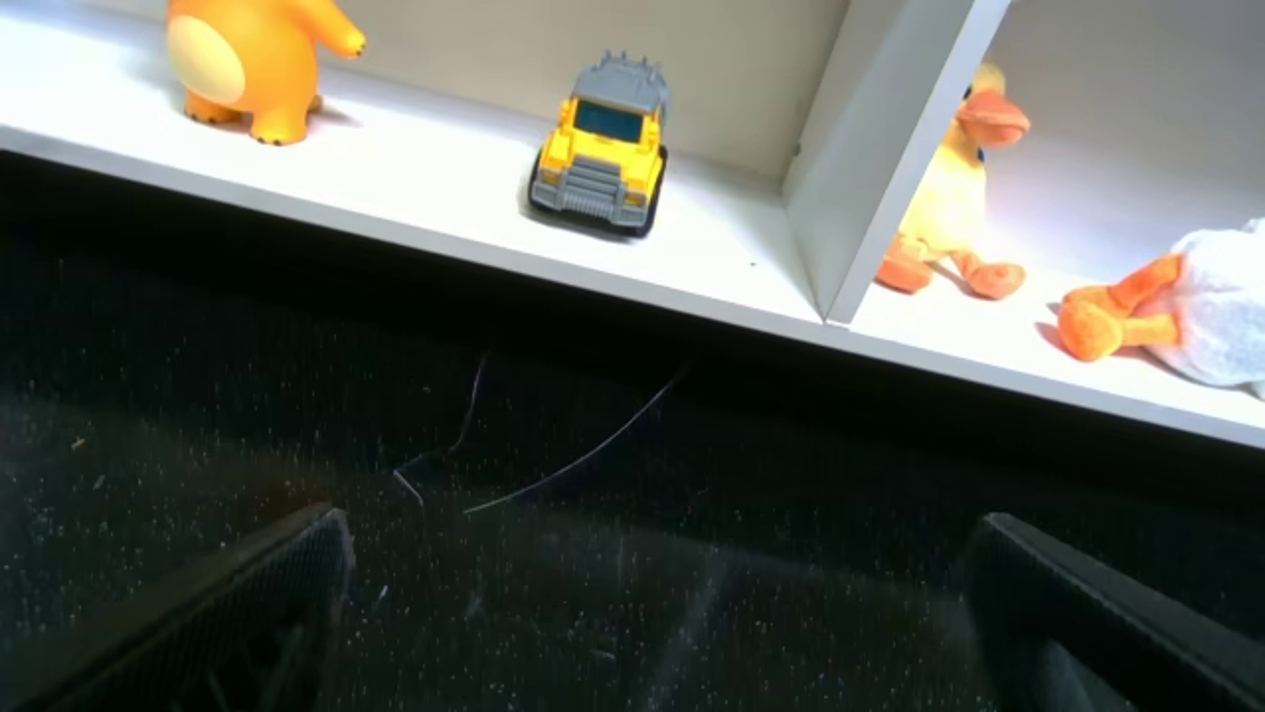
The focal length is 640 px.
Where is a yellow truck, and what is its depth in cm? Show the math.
Pixel: (603, 155)
Edges: (586, 215), (636, 61)
Size in the image = sqrt((636 - 586)^2 + (215 - 61)^2) = 162 px
Actual size ≈ 7.6 cm
Depth = focal length * actual size / size in the image = 640 * 7.6 / 162 = 30.0 cm
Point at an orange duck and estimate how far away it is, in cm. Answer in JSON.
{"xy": [248, 60], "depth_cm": 29.4}
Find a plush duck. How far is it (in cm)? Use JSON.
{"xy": [949, 198], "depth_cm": 34.2}
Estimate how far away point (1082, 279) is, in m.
0.43
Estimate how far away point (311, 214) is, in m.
0.29
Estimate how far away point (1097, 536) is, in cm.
36.4
